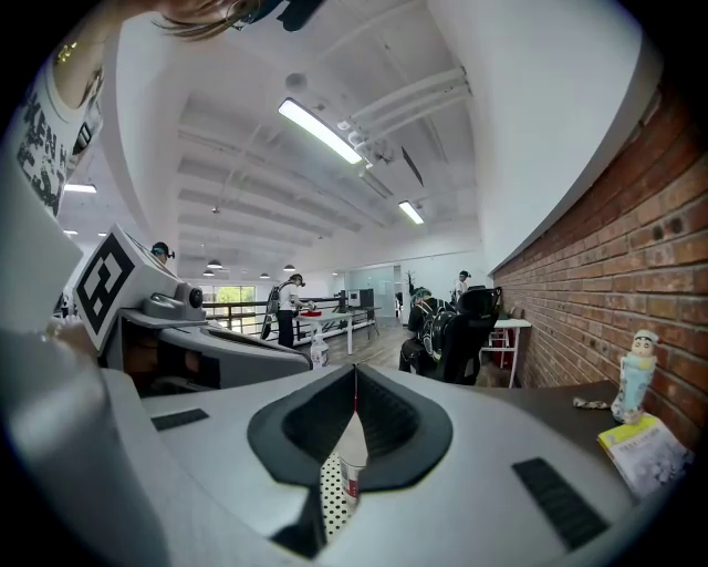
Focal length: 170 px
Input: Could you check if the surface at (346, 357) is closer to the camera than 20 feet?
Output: Yes
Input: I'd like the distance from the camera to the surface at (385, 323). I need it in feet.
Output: 16.9 feet
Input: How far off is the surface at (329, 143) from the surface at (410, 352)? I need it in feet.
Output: 8.3 feet
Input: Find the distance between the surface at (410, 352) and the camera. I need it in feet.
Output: 4.9 feet
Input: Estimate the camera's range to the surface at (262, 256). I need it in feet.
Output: 18.4 feet
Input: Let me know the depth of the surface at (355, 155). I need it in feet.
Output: 6.2 feet
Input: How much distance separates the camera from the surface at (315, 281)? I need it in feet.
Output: 18.9 feet
